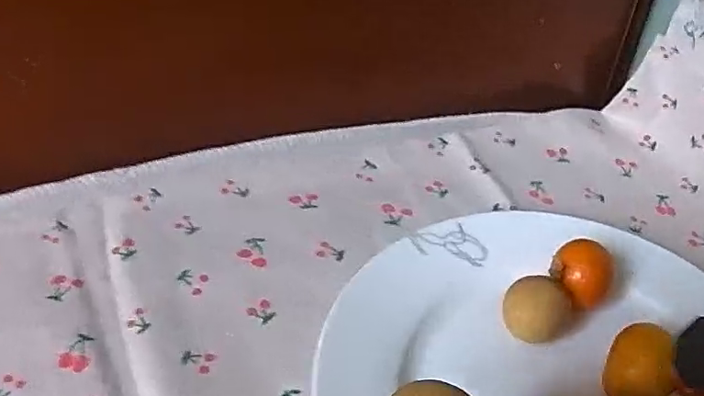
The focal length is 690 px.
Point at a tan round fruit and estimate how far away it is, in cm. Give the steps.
Location: (535, 310)
Edges: (517, 279), (554, 340)
Span in pixels = sqrt((554 - 517)^2 + (340 - 279)^2) = 71 px
True span: about 2.8 cm
Distance = focal length * true span / span in pixels = 690 * 2.8 / 71 = 27.2 cm
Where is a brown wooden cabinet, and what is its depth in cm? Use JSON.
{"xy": [251, 11], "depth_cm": 28.1}
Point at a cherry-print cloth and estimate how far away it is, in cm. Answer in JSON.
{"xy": [68, 314], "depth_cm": 23.8}
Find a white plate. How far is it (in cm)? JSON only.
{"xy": [371, 322], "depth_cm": 25.2}
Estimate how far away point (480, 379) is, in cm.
25.2
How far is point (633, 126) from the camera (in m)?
0.41
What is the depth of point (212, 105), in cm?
30.5
